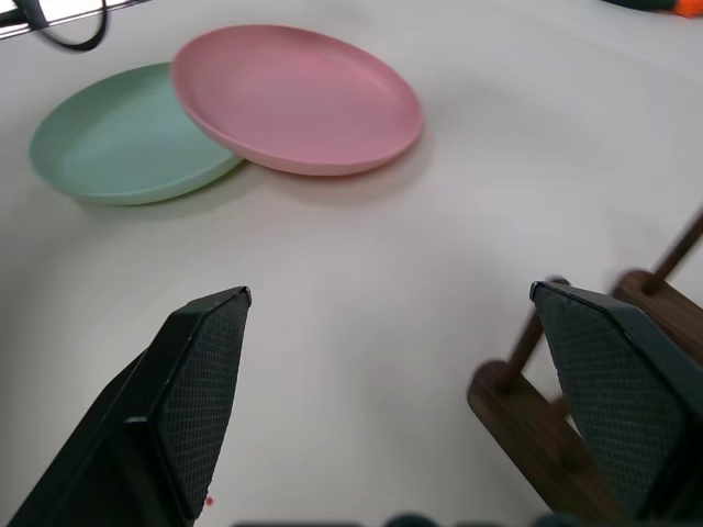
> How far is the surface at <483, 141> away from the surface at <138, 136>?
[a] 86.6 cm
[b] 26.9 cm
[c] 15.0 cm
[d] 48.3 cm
b
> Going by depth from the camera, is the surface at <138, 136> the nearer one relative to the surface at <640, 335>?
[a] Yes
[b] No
b
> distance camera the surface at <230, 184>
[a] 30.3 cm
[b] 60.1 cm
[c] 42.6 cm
a
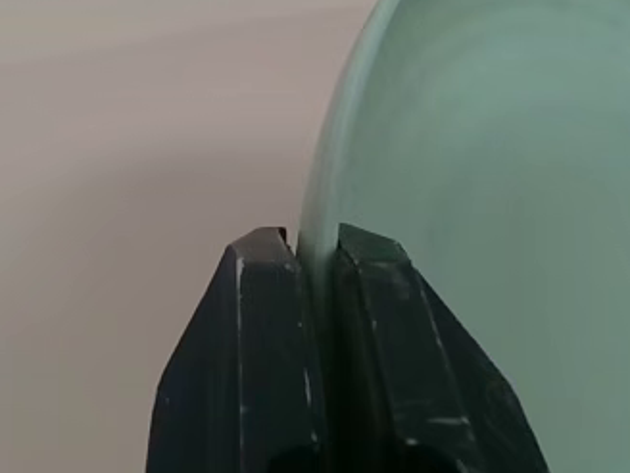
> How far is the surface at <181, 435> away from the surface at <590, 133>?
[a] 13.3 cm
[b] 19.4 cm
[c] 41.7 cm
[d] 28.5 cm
a
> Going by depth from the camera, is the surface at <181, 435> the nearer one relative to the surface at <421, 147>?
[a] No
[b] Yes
b
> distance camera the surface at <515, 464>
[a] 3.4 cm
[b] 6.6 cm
b
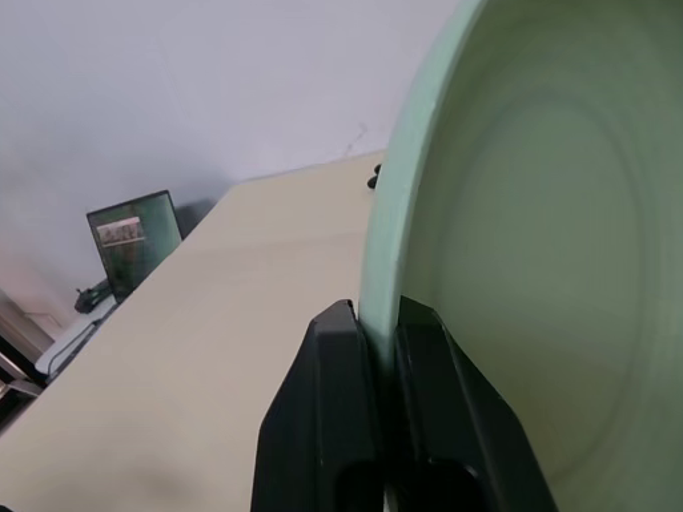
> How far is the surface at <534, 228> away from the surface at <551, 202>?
1.1 cm
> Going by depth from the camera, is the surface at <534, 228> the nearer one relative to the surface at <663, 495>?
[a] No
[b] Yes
b
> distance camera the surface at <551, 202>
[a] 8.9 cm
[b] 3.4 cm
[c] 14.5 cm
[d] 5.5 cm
c
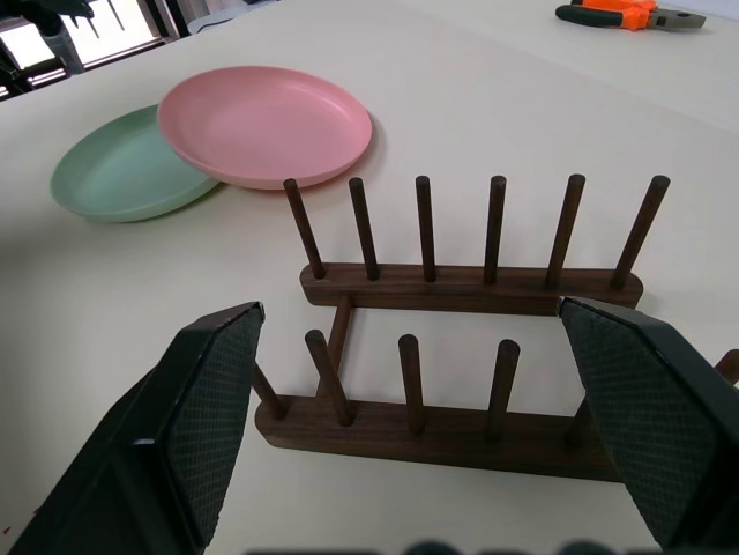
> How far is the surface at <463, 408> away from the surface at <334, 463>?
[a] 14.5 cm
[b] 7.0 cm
b
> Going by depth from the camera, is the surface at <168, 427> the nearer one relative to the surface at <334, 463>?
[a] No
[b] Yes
b
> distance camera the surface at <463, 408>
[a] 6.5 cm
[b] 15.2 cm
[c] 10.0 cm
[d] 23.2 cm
d
